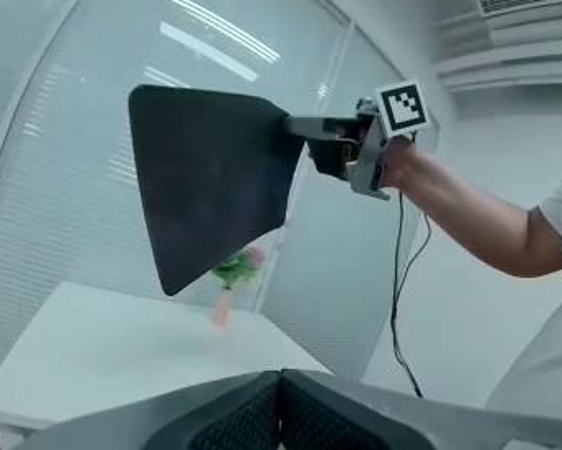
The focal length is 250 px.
Between the spot at pixel (286,224) and the desk at pixel (118,338), which is nearer the lens?
the desk at pixel (118,338)

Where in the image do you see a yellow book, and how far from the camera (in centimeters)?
not in view

Work out how far the spot at pixel (98,397) is from the spot at pixel (187,219).
37.7 centimeters

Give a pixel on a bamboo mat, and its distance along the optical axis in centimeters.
no bamboo mat in view

